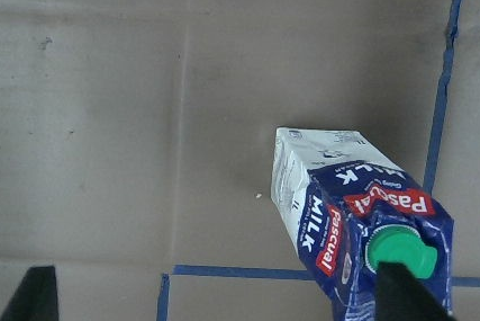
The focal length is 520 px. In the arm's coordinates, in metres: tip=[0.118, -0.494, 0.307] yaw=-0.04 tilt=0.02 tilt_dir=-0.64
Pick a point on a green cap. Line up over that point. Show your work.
Green cap: pixel (392, 242)
Going straight down, the gripper lands at: (185, 116)
Gap right in the picture ~ 0.107 m
Gap up in the picture ~ -0.042 m
Picture right, in the arm's axes = (cos(yaw), sin(yaw)) = (cos(-0.04), sin(-0.04)) = (0.999, -0.040)
Picture up, in the arm's axes = (-sin(yaw), cos(yaw)) = (0.040, 0.999)
Move = gap right * picture right + gap up * picture up = 0.107 * (0.999, -0.040) + (-0.042) * (0.040, 0.999) = (0.105, -0.046) m
Target = tip + move = (0.118, -0.494) + (0.105, -0.046) = (0.223, -0.540) m
Length of the move = sqrt(0.105**2 + (-0.046)**2) = 0.115 m
Lined up to begin with (within 0.02 m)? 0.115 >= 0.02, so no
